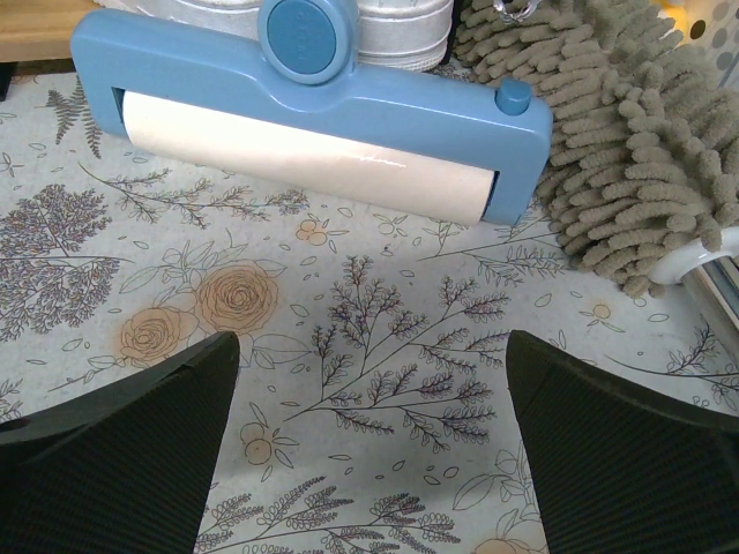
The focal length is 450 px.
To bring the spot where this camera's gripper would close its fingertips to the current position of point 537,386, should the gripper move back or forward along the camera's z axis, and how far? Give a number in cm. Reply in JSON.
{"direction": "back", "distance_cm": 2.9}

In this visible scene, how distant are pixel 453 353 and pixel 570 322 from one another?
0.063 m

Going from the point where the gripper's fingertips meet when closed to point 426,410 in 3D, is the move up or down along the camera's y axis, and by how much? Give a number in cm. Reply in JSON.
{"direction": "down", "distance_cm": 3.7}

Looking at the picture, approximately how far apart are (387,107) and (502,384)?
134 millimetres

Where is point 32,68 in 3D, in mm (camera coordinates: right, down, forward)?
(-219, -139, 286)

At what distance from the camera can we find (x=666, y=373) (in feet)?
0.688

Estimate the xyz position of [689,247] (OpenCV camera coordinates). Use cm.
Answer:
(14.0, -1.6, 19.5)

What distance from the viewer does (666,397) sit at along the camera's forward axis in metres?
0.085

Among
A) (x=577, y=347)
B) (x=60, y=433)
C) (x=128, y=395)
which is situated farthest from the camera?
(x=577, y=347)

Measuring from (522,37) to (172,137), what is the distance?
7.59 inches

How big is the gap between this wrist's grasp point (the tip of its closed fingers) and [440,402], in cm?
6.7

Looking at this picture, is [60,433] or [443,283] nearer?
[60,433]

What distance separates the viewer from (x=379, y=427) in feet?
0.627

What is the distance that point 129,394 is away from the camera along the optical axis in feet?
0.298

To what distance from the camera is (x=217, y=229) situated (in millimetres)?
235

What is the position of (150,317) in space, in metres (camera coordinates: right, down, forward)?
(-0.103, 0.016, 0.208)

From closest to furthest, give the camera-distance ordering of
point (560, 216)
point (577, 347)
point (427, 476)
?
point (427, 476) < point (577, 347) < point (560, 216)

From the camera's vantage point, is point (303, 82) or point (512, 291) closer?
point (303, 82)

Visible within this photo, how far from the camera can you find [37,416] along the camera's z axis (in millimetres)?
80

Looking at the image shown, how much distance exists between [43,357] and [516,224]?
0.785 ft

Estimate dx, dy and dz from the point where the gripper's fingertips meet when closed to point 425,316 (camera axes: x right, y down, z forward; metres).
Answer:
(0.026, -0.002, 0.068)

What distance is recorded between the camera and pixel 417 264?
23.1 centimetres

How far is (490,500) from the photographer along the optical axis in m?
0.180

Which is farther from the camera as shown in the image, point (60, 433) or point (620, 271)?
point (620, 271)

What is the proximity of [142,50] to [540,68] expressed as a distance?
19.8cm

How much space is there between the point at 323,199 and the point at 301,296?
0.061 metres

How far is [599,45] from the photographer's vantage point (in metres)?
0.231
